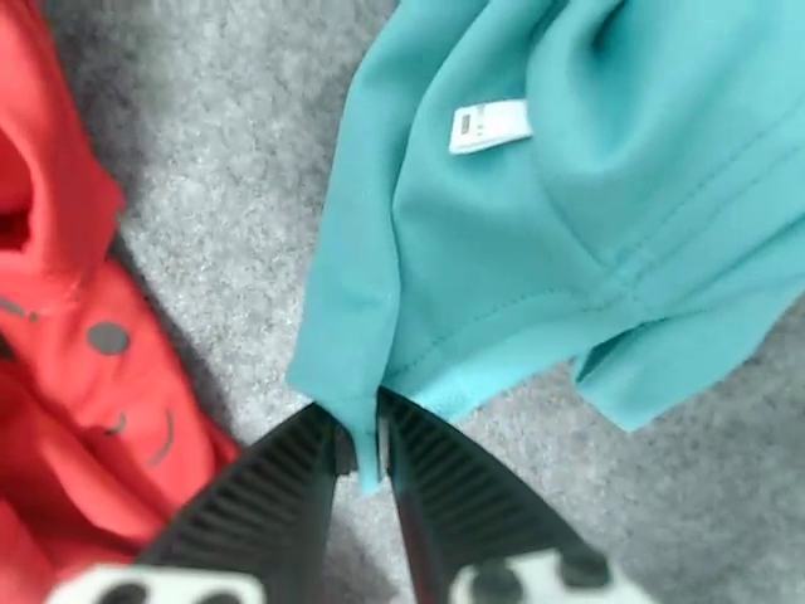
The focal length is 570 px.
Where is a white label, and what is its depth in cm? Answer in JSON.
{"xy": [491, 125], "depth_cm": 12.9}
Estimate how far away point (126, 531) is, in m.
0.147
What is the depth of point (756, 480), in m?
0.168
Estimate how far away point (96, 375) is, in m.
0.146
